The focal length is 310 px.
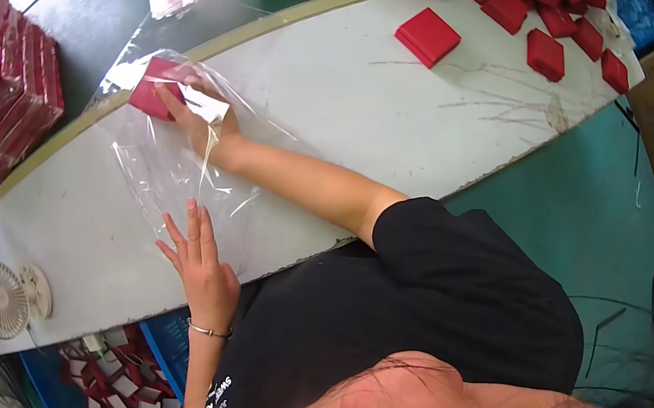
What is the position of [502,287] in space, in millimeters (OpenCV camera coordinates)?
(129, 63, 198)

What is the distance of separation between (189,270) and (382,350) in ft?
0.903

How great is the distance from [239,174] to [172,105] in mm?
153

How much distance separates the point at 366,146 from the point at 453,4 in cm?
38.3

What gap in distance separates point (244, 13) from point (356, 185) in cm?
42.3

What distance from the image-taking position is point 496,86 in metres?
0.509

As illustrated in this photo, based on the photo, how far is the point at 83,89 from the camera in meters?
0.499

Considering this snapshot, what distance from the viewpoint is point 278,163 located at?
410mm

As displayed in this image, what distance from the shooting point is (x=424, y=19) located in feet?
1.565

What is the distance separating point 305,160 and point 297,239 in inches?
5.19

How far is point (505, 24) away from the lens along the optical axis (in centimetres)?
51.1

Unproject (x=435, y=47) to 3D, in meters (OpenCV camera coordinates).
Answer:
(0.194, -0.271, 0.474)

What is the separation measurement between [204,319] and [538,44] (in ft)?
2.600

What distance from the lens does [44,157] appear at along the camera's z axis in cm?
48.9

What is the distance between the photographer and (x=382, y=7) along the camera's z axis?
50.7 cm

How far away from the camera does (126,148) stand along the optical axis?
43.7 cm

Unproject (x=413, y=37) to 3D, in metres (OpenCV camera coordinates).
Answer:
(0.155, -0.290, 0.475)

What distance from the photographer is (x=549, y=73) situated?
19.43 inches
